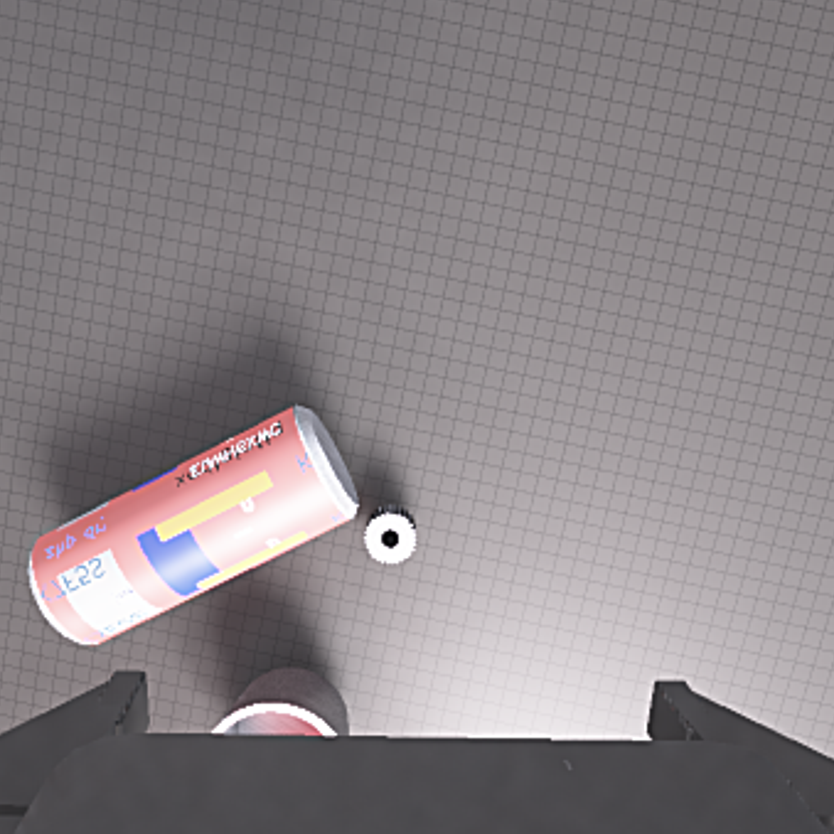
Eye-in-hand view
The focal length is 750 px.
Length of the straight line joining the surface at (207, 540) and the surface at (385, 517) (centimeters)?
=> Approximately 7.5 cm
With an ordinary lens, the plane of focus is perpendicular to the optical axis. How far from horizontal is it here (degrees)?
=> Approximately 3°
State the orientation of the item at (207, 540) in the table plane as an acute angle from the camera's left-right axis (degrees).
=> Approximately 27°
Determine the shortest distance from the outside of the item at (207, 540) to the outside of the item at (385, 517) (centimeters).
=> Approximately 0.8 cm
